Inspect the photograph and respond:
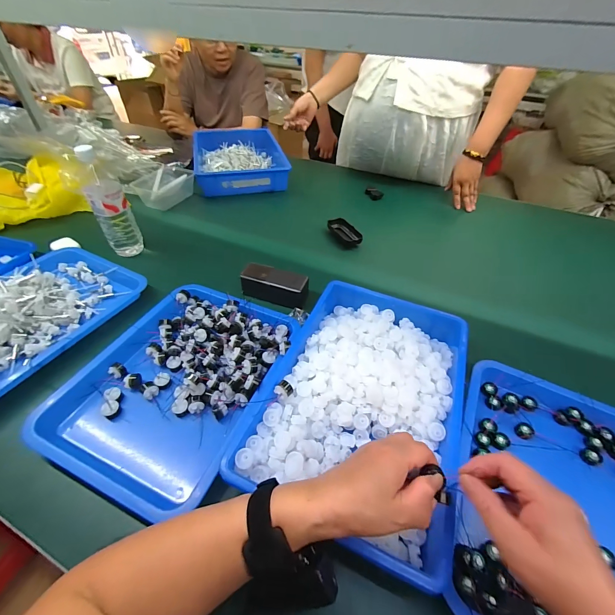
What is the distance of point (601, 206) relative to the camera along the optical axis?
1519 mm

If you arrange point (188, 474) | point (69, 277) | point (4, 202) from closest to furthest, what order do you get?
point (188, 474), point (69, 277), point (4, 202)

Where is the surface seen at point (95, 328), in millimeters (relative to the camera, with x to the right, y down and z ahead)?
(-380, 38, 533)

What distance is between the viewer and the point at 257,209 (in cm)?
98.7

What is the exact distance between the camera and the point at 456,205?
3.047 ft

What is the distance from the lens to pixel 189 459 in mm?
387

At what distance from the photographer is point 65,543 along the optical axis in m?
0.47

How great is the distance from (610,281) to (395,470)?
35.98 inches

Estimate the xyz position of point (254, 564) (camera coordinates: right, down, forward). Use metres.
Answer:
(-0.042, 0.203, 0.235)

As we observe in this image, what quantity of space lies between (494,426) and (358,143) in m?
0.94

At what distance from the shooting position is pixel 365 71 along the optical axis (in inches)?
35.43

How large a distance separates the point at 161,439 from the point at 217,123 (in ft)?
4.55

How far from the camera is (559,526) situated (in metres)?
0.21

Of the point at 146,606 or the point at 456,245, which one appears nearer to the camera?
the point at 146,606

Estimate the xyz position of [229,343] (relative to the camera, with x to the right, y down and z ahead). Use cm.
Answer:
(-12.7, 5.8, 48.0)

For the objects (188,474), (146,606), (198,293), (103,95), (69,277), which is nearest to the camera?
(146,606)

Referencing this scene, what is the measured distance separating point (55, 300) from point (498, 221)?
3.726 ft

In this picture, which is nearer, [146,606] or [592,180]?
[146,606]

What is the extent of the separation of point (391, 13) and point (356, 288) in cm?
36.7

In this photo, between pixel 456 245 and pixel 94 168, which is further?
pixel 456 245

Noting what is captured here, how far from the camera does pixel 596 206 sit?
1527mm

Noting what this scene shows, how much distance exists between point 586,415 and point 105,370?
2.359 feet

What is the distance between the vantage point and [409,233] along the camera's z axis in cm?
92.3
